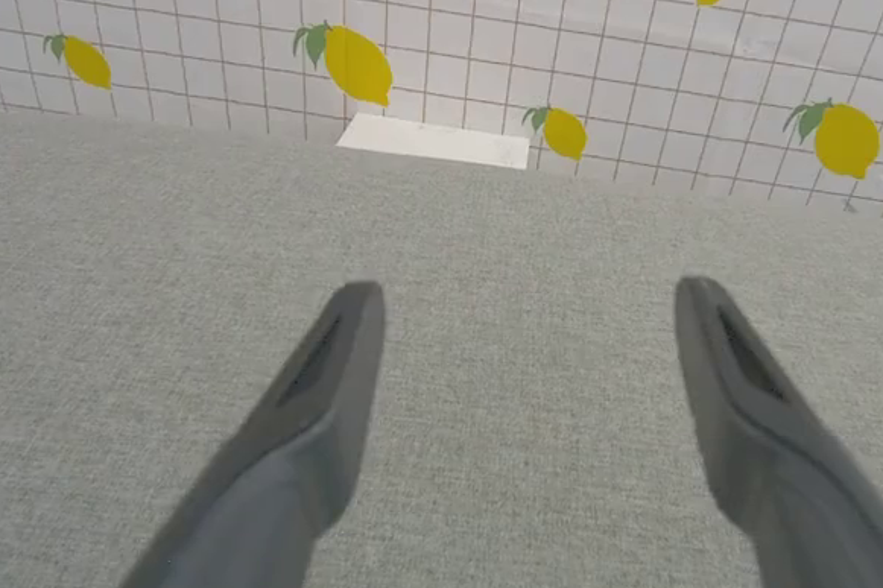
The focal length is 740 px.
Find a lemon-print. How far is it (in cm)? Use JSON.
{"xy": [357, 63], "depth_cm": 89.5}
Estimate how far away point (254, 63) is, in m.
0.909
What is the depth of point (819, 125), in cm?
88.4
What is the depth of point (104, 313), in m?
0.266
